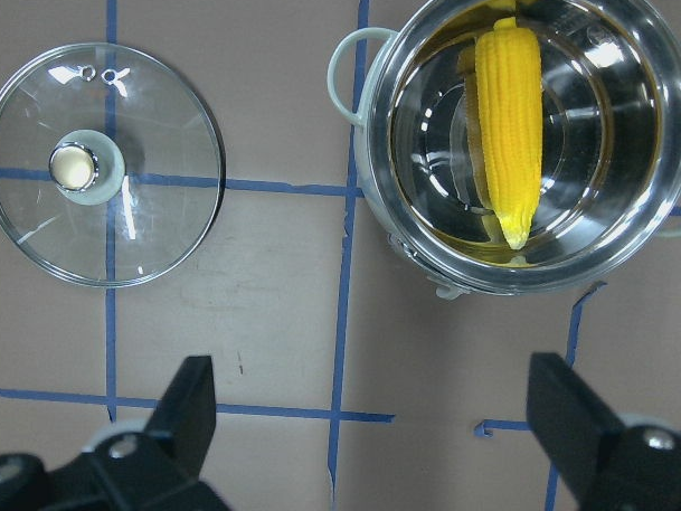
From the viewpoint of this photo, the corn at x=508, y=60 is 409 mm away.
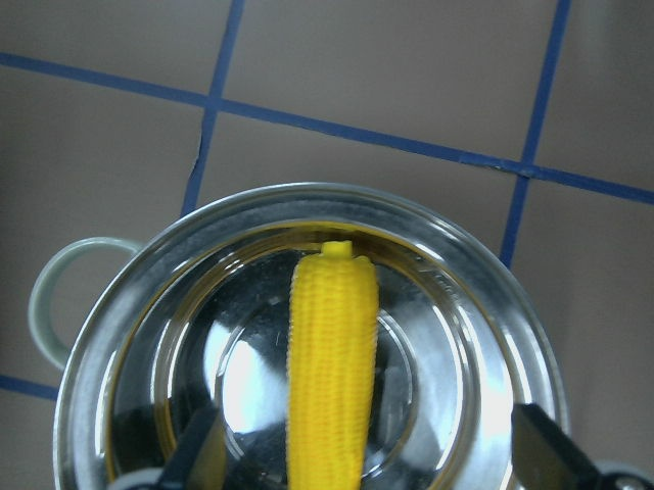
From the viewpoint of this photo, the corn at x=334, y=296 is 256 mm away.
